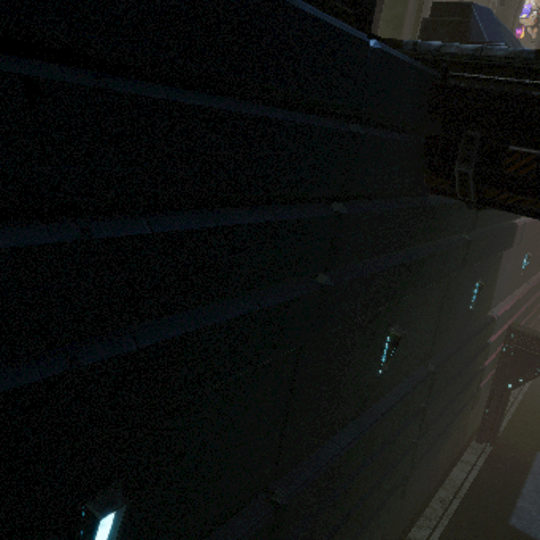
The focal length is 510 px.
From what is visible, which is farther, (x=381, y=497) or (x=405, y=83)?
(x=381, y=497)

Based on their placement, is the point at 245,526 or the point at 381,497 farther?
the point at 381,497

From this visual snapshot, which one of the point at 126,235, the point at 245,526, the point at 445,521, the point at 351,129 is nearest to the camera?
the point at 126,235

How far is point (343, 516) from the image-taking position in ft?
31.9

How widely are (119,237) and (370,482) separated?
8.53 meters

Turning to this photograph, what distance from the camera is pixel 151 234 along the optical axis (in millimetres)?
3723

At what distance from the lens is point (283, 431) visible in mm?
6986

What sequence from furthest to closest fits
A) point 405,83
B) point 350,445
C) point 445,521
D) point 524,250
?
point 524,250 > point 445,521 > point 350,445 > point 405,83

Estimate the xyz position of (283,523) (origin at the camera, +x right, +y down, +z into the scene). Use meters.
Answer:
(0.20, 3.47, 7.34)

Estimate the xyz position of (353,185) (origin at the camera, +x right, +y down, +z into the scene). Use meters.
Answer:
(0.99, -1.02, 5.91)

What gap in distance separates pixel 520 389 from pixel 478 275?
1466 centimetres

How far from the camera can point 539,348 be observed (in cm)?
1824

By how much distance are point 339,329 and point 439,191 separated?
2.70 m

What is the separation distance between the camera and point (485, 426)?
1984 centimetres

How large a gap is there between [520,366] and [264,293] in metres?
16.6

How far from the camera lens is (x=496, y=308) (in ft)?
55.9

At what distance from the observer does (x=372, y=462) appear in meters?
9.92

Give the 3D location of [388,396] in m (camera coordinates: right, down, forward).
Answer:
(2.38, 2.48, 10.28)

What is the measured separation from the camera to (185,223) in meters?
4.00

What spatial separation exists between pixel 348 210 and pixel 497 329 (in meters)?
13.3

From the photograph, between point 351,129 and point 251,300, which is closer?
point 251,300

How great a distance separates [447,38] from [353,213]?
745 cm

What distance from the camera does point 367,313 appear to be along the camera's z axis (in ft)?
24.5
